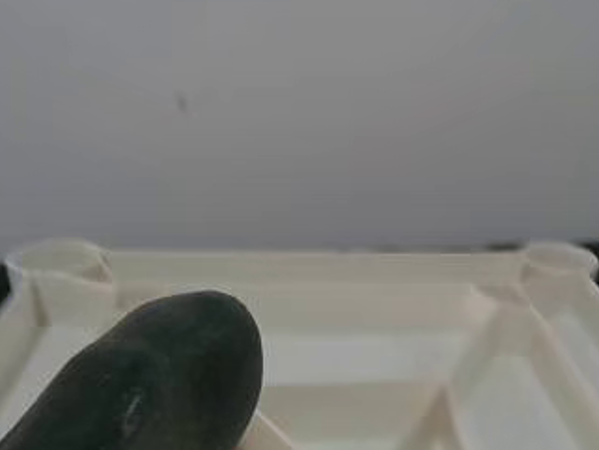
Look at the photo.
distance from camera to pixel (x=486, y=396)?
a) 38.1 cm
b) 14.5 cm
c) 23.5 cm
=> a) 38.1 cm
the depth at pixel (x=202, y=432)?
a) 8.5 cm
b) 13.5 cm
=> a) 8.5 cm
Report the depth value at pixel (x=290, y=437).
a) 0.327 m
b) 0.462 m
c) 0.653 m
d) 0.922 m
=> a) 0.327 m
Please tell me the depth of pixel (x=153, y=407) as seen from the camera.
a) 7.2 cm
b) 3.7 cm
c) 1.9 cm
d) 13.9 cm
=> a) 7.2 cm
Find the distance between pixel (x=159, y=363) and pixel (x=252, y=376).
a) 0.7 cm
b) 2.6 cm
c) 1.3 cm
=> b) 2.6 cm
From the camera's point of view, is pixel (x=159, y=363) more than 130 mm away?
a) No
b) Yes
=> a) No
